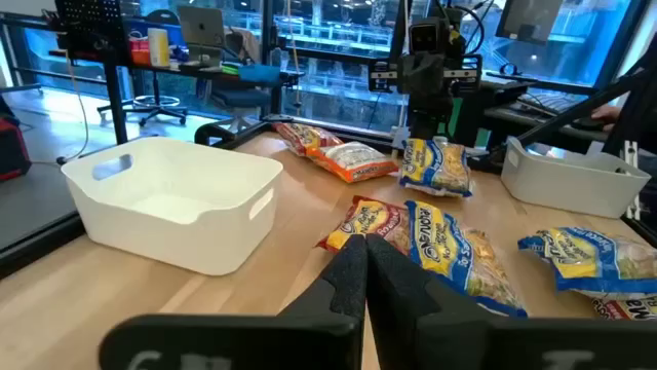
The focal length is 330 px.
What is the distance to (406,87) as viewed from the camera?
20.64 inches

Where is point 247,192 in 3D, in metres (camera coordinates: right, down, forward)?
(-0.107, 0.005, 0.424)

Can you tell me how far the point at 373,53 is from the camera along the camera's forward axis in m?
3.234

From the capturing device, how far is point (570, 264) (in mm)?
343

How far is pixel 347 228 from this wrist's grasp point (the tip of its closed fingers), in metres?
0.276

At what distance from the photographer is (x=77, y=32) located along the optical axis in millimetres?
1954

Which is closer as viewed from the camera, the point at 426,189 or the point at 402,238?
the point at 402,238

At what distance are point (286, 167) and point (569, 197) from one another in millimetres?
487

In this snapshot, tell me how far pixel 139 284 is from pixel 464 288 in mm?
302

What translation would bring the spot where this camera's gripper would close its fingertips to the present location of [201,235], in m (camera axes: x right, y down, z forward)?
(-0.127, 0.024, 0.189)

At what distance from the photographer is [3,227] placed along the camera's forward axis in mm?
1631

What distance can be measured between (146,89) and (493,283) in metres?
4.071

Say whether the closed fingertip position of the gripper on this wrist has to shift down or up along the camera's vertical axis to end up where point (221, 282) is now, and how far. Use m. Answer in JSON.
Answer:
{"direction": "down", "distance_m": 0.071}

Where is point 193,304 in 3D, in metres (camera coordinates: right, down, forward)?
(-0.121, 0.102, 0.290)

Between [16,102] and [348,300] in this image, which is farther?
[16,102]

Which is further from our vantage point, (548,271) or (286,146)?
(286,146)

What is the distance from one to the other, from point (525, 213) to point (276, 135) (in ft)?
1.713

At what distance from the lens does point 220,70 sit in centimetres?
197.9

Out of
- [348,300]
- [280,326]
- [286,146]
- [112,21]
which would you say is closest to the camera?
[280,326]

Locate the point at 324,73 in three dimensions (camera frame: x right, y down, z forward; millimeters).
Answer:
(-67, -1157, 3346)

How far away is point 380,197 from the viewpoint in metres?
0.534

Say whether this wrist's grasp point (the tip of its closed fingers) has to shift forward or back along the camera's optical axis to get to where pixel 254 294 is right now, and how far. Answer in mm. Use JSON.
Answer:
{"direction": "forward", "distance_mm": 202}

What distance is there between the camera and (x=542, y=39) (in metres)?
1.216

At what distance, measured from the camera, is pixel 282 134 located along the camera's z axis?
2.213 ft

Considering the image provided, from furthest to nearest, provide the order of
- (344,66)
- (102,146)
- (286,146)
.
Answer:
(344,66) → (102,146) → (286,146)

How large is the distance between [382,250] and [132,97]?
4190mm

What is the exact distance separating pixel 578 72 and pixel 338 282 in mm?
3946
